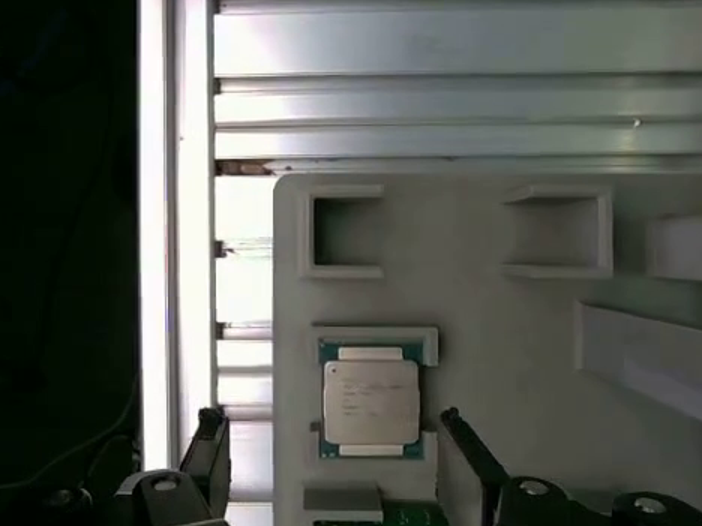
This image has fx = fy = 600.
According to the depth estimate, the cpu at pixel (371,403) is 27.1 cm from the camera.
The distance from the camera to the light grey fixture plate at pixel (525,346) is 28.9 cm.
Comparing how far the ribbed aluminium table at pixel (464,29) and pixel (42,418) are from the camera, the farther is pixel (42,418).
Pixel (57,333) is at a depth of 108.2 cm.
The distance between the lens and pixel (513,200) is 27.1 cm.
